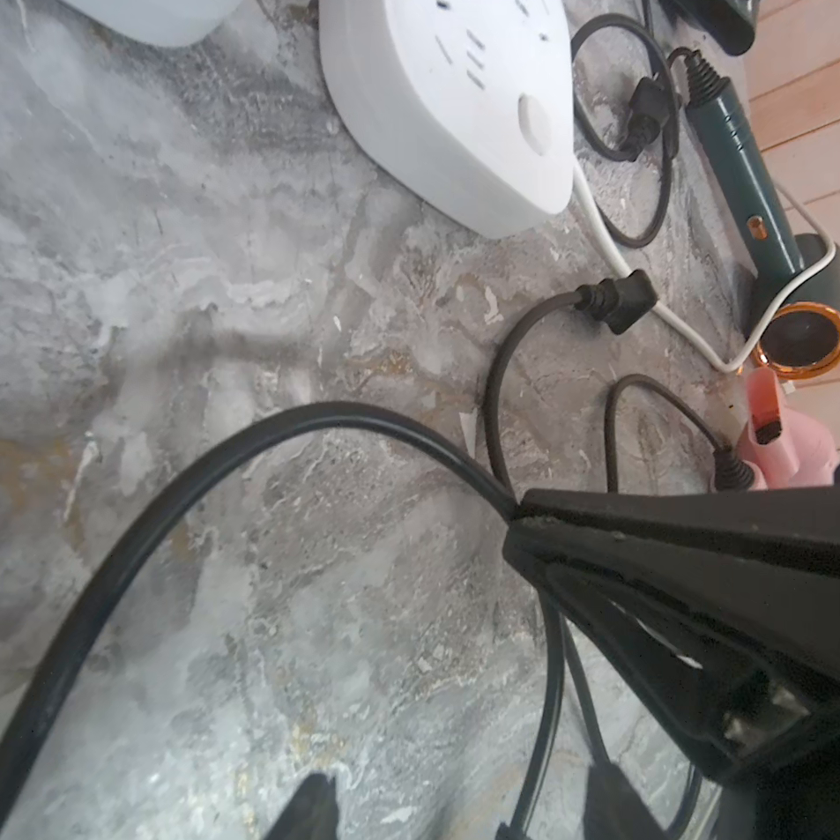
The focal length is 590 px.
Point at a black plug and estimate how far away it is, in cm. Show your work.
Location: (615, 303)
Opposite edges: (586, 313), (657, 295)
Apparent size = √((657 − 586)² + (313 − 295)²) = 73 px
Real size ≈ 3.5 cm
Distance = focal length × real size ÷ apparent size = 590 × 3.5 ÷ 73 = 28.3 cm
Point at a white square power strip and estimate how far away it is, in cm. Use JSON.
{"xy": [445, 46], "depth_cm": 16.1}
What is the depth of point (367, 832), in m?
0.15
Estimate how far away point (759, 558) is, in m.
0.14
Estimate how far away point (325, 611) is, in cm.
15.0
